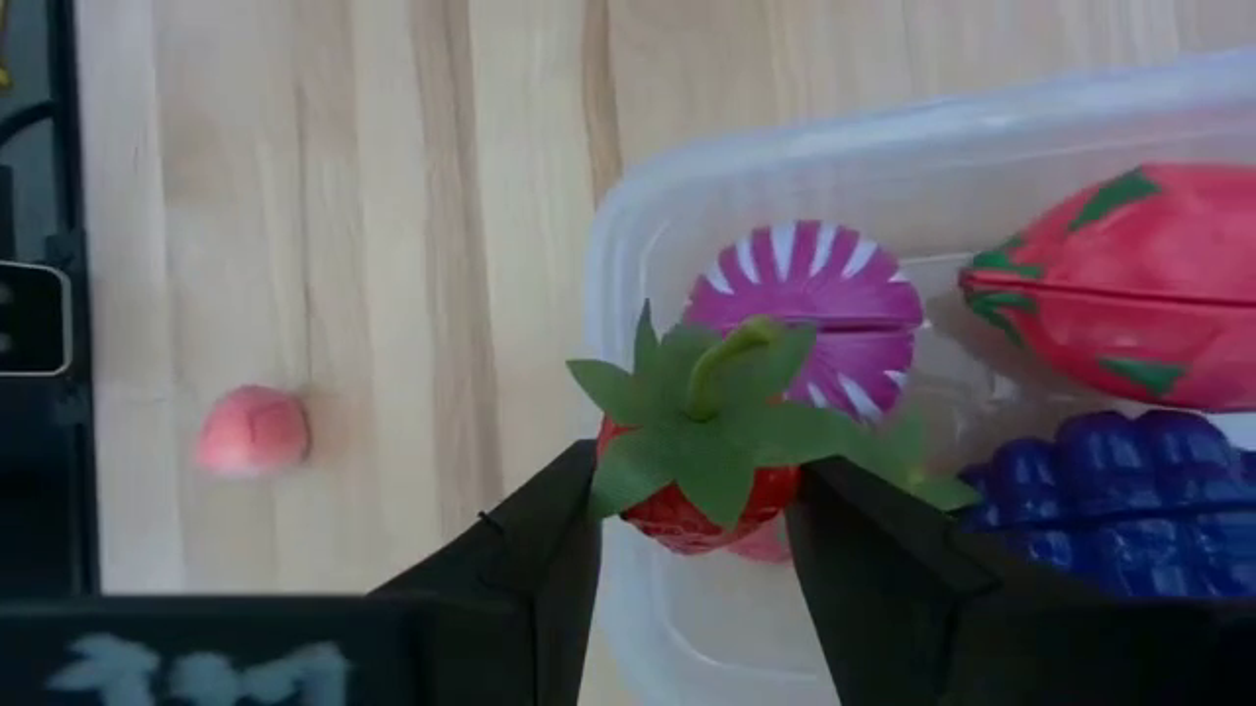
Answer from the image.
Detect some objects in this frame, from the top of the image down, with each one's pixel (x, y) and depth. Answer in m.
- clear plastic container: [960, 175]; 0.161 m
- red toy dragon fruit: [1141, 285]; 0.115 m
- small pink toy: [256, 430]; 0.200 m

